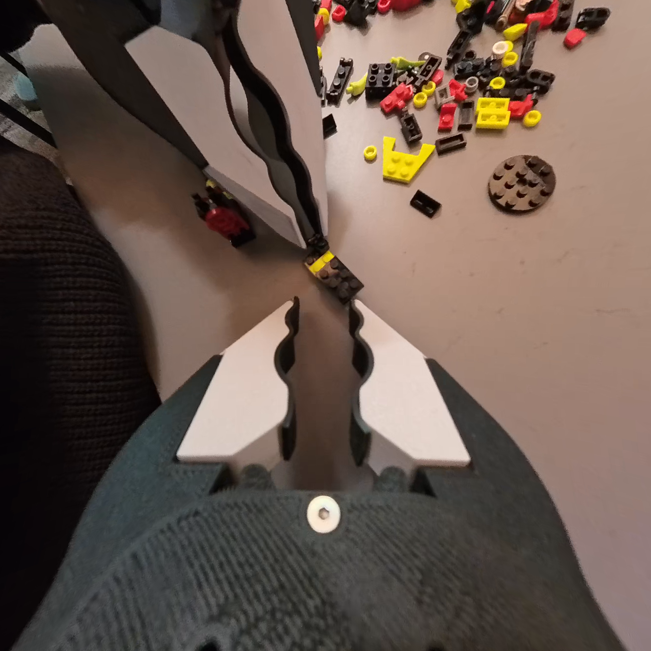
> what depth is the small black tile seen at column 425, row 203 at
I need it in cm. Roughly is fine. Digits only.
16
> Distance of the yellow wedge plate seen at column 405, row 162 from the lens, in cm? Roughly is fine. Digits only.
16
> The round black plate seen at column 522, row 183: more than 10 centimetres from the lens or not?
yep
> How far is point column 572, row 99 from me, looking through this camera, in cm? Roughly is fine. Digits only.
15
